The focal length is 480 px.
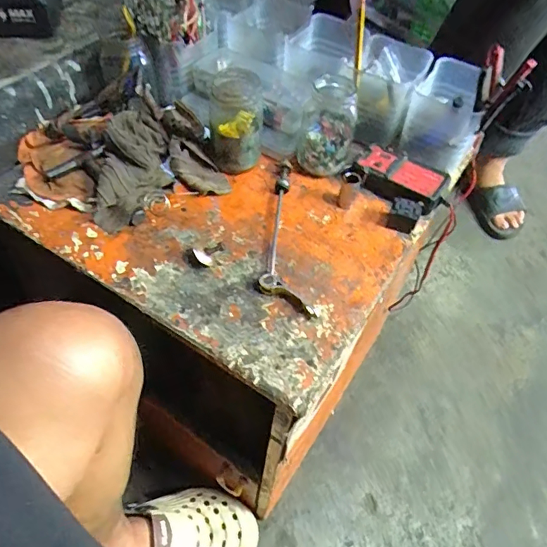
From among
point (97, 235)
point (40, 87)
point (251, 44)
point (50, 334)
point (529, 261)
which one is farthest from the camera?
point (529, 261)

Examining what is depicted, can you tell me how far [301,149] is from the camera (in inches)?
22.82

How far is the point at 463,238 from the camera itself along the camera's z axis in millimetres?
1251

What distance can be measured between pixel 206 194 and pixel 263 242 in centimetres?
9.4

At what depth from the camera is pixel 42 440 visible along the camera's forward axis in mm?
343

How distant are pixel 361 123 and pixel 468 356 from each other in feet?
1.964

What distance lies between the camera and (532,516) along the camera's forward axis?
2.649 feet

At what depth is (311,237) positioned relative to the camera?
1.743ft

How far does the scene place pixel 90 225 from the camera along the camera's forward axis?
513 mm

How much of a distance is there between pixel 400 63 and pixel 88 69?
0.406 m

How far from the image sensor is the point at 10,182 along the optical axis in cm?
54.8

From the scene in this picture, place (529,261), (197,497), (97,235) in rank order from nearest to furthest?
(97,235), (197,497), (529,261)

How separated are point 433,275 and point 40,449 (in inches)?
38.02

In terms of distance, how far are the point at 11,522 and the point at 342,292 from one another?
32.7cm

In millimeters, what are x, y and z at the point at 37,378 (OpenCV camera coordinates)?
(-168, 75, 340)

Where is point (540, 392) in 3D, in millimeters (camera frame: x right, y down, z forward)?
(539, 239, 963)

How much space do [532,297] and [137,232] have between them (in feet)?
3.175

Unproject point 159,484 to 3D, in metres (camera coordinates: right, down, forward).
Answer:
(-0.185, 0.342, 0.773)

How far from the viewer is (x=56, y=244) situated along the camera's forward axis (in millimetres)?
498

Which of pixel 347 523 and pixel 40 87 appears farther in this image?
pixel 347 523

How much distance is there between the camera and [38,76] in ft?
1.863

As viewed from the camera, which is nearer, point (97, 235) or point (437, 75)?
point (97, 235)

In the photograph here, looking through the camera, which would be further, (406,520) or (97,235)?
(406,520)
